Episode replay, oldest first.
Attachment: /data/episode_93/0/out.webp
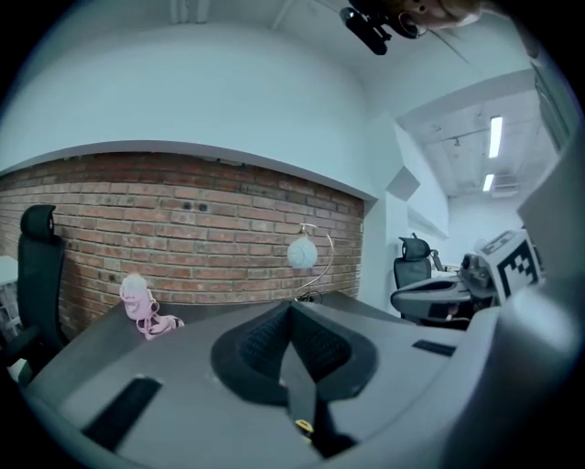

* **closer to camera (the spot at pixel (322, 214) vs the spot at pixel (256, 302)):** spot at pixel (256, 302)
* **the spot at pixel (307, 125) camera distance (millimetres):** 620
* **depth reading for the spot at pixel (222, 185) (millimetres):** 579
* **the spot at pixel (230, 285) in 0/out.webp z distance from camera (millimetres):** 591
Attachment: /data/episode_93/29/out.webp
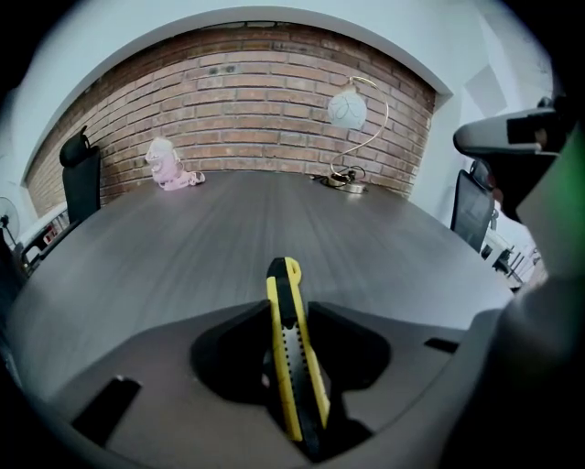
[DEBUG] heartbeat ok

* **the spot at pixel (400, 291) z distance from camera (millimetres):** 131
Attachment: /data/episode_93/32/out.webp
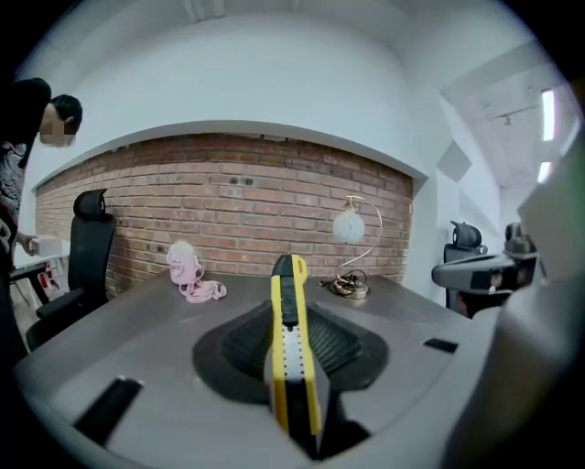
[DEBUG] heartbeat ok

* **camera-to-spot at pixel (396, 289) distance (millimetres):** 558
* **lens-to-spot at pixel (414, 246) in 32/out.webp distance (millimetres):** 765
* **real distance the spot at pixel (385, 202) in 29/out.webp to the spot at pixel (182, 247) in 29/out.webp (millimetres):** 542
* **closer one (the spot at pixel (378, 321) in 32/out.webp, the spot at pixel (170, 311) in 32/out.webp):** spot at pixel (170, 311) in 32/out.webp
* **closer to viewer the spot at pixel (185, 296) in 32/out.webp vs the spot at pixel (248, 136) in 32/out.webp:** spot at pixel (185, 296) in 32/out.webp
